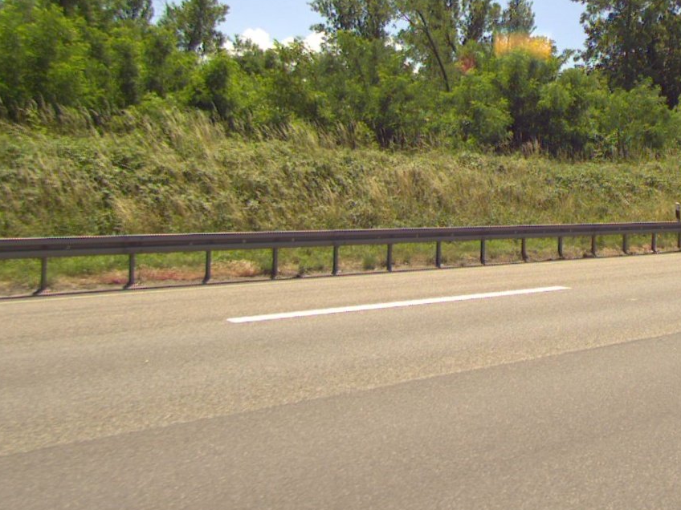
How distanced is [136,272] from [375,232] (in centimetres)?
471

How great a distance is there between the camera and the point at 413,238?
17.0 meters

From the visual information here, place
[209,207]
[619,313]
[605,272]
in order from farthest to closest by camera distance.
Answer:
[209,207], [605,272], [619,313]

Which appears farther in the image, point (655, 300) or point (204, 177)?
point (204, 177)

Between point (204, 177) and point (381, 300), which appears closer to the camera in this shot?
point (381, 300)

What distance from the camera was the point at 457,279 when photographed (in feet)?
46.8

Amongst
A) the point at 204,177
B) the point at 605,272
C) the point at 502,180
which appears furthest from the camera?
the point at 502,180

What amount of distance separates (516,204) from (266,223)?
313 inches

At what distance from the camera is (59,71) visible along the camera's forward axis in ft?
78.4

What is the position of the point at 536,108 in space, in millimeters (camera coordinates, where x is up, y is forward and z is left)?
(5323, 29191, -7377)

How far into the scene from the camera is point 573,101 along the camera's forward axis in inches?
1157

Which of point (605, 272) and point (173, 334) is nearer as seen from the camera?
point (173, 334)

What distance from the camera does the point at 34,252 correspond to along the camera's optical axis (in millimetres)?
13140

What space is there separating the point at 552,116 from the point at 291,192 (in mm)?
15741

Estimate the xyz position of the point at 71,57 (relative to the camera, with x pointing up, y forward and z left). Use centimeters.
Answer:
(670, 2921, 924)

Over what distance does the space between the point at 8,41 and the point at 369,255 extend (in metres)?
13.8

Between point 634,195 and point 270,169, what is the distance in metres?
12.6

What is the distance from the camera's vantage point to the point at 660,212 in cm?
2397

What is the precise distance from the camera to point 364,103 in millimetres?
30106

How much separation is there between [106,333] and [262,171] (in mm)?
9832

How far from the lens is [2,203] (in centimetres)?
1535

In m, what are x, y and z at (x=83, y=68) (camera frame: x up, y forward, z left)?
(5.77, 26.67, 8.11)

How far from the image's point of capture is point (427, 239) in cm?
1719
